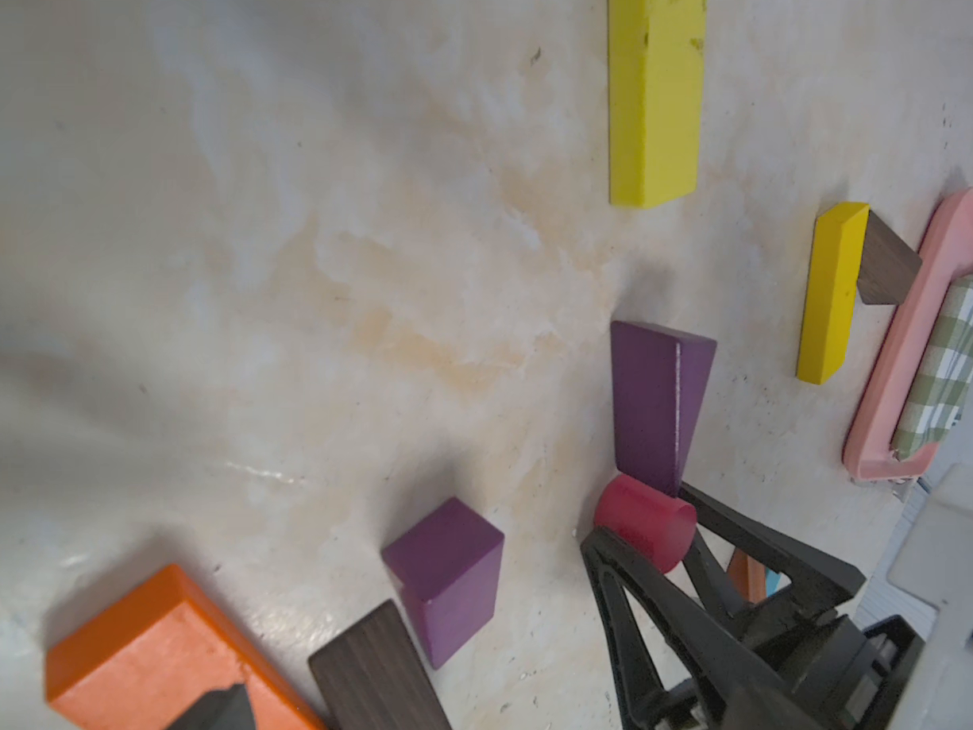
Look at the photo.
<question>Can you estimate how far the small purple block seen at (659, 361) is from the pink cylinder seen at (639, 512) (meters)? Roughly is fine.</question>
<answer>0.06 meters</answer>
